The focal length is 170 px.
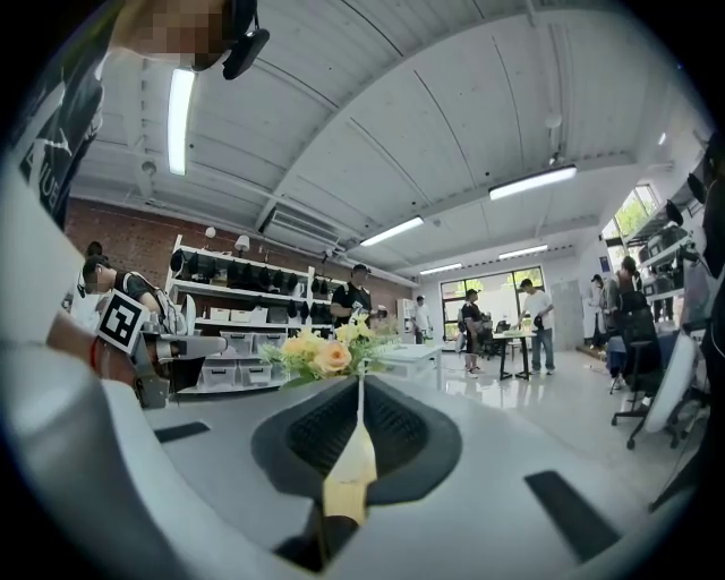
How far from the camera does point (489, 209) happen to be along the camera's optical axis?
8.166ft

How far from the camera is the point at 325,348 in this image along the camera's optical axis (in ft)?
0.817

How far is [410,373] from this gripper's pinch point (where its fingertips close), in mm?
1263

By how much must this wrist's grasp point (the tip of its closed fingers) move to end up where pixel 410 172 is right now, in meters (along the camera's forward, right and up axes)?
(1.860, 0.611, 1.636)

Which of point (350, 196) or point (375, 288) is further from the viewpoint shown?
point (375, 288)

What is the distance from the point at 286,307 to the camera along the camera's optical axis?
104.09 inches

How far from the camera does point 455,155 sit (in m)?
1.615

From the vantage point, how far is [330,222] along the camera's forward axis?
9.634ft

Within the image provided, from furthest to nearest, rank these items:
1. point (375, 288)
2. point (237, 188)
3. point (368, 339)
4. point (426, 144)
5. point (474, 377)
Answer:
point (375, 288) → point (474, 377) → point (237, 188) → point (426, 144) → point (368, 339)

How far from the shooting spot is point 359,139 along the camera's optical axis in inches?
59.68

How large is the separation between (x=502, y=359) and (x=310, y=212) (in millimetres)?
4206

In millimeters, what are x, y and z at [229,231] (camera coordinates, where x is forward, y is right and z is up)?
(2479, -2427, 1067)

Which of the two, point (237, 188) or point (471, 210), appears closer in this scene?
point (237, 188)

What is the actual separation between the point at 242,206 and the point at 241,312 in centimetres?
185.1

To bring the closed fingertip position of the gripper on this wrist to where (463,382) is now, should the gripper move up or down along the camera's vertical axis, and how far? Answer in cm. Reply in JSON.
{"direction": "down", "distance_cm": 153.7}

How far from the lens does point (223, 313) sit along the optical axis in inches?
71.72

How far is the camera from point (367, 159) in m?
1.784

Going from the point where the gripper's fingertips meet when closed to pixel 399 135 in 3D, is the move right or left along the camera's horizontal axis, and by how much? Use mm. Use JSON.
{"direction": "right", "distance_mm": 376}

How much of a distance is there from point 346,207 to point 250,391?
10.602 feet

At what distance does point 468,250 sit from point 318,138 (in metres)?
4.023

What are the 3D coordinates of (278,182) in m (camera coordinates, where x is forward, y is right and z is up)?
(2.054, -1.255, 1.562)

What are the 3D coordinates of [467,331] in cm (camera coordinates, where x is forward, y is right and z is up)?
(291.1, 193.3, -76.0)

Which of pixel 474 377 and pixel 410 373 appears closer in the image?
pixel 410 373

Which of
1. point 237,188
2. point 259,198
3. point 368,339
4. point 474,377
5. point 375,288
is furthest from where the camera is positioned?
point 375,288

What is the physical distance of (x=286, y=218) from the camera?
8.391ft

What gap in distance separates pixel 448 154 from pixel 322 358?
2.480 metres

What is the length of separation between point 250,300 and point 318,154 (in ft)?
7.483
